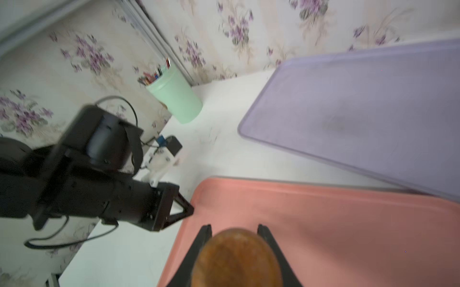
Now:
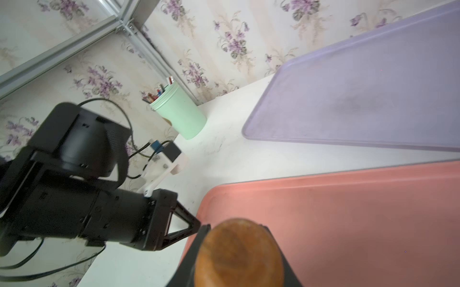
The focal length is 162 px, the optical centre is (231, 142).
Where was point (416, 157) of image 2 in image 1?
[375, 183]
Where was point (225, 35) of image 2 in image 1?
[228, 20]
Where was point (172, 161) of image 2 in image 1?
[174, 155]
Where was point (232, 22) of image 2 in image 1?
[237, 7]
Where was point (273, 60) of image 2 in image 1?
[274, 54]
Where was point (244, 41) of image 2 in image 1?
[246, 30]
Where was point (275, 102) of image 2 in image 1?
[271, 103]
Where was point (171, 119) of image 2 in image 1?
[167, 103]
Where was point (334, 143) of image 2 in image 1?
[317, 158]
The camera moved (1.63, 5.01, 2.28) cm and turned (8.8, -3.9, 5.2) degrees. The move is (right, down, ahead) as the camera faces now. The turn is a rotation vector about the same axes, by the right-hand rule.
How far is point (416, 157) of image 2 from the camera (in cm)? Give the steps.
In image 1: (375, 183)
Lens distortion: small
With the camera's turn undone = (375, 183) rotated by (-8.8, 3.9, -5.2) degrees = (409, 199)
Disparity in y = 199 − 157 = 42 px
Pixels from centre = 199 − 142 = 57 px
Depth = (focal length × move down − pixels from centre × move ahead) ÷ disparity = (162 × 5.01 − 57 × 2.28) ÷ 42 = (811.62 − 129.96) ÷ 42 = 681.66 ÷ 42 = 16.2 cm
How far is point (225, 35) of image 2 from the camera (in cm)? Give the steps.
In image 1: (228, 20)
Lens distortion: small, but non-square pixels can throw off triangulation
Estimated depth ≈ 50.9 cm
